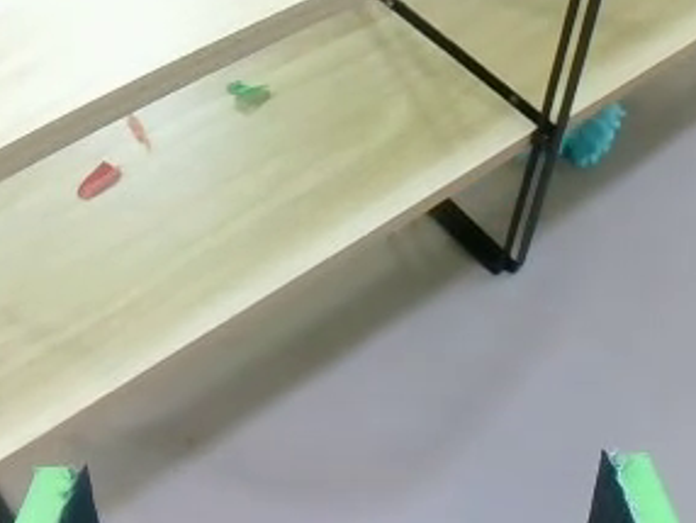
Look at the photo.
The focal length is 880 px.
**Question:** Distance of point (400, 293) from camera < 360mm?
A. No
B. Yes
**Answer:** A

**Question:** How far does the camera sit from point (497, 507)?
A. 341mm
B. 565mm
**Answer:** B

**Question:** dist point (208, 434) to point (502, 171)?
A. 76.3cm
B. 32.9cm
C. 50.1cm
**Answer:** B

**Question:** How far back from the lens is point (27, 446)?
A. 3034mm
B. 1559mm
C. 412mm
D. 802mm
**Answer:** C

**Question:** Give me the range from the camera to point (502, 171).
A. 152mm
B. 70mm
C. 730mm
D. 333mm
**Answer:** C

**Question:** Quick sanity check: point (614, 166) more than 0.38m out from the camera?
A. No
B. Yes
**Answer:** B

